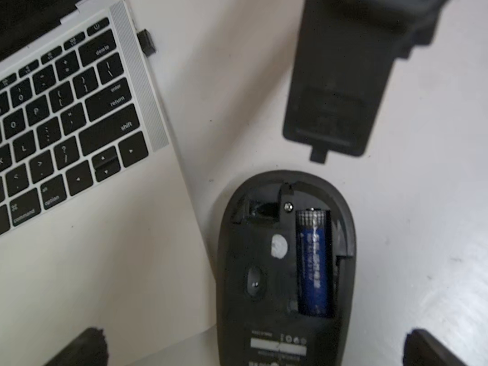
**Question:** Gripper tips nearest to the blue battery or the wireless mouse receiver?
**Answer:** blue battery

